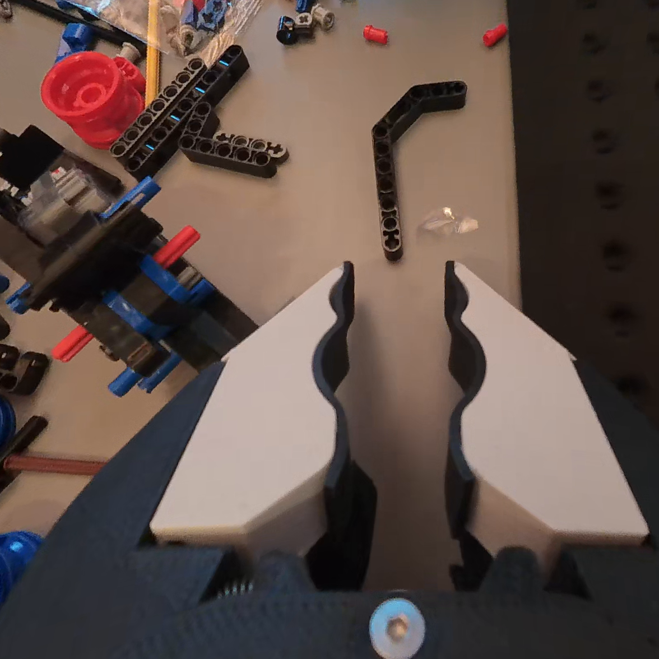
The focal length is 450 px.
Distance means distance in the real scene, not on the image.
The Euclidean distance from point (103,321) to point (162,24) measures 16 cm.
Checking point (465,253) against point (25,246), the farther from the camera turns out to be point (465,253).
Between point (378,133) and point (601,203), the greater distance from the camera belongs to point (378,133).
Measured in 3D, the distance from point (465,253) to point (378,133) is 6 cm.
Relative to the camera, point (162,24) sits at a depth of 21 cm.
